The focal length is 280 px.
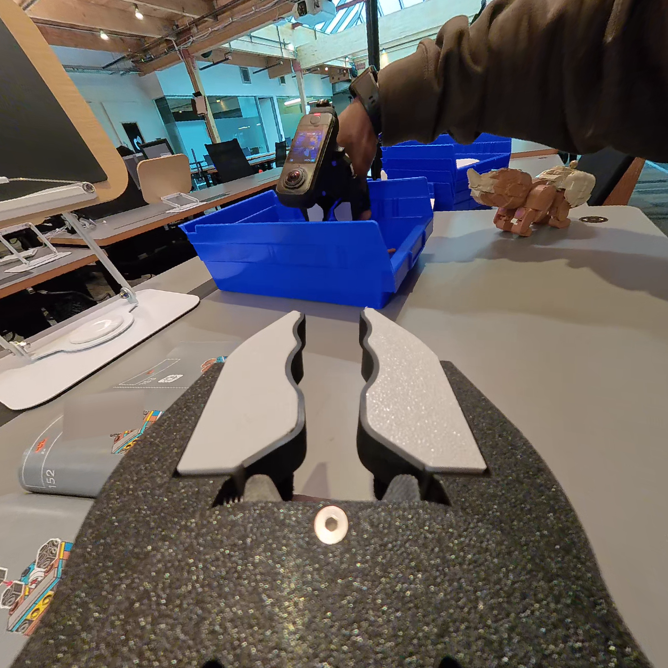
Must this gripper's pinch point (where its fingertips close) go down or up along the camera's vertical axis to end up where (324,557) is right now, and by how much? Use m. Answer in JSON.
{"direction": "down", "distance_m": 0.046}

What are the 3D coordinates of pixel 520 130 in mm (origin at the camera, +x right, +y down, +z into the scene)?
(219, -239, 329)

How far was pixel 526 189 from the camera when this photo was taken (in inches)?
15.37

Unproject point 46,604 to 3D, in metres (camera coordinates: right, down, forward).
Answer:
(-0.132, 0.124, 0.128)

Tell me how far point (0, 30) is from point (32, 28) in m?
0.037

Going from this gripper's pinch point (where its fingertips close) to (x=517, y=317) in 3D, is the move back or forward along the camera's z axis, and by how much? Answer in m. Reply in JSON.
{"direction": "forward", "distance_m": 0.132}

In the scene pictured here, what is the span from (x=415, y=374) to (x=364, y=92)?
0.395m

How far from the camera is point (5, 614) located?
0.127 m

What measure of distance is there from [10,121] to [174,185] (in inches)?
67.48

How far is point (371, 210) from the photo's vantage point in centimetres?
45.1

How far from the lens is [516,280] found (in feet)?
1.088

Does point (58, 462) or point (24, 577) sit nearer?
point (24, 577)

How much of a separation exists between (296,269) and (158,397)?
7.83 inches

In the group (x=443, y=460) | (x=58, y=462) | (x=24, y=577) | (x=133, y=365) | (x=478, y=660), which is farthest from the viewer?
(x=133, y=365)

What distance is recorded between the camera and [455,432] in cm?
7.1

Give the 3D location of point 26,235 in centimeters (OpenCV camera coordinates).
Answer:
(-165.7, -53.0, 151.1)

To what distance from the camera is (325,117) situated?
31.1cm

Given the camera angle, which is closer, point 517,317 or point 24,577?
point 24,577

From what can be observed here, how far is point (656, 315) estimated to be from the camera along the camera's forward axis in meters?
0.249

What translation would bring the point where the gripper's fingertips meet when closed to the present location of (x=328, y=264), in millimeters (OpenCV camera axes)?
(-6, -68, 168)

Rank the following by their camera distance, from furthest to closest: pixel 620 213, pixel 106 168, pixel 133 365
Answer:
pixel 620 213 → pixel 106 168 → pixel 133 365

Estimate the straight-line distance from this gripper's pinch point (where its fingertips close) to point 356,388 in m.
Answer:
0.106

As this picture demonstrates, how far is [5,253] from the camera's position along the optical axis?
1.669 meters

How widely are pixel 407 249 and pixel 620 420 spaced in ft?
0.772

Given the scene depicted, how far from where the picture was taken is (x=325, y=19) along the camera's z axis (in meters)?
4.797

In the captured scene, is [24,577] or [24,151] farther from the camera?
[24,151]

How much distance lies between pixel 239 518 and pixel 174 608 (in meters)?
0.013
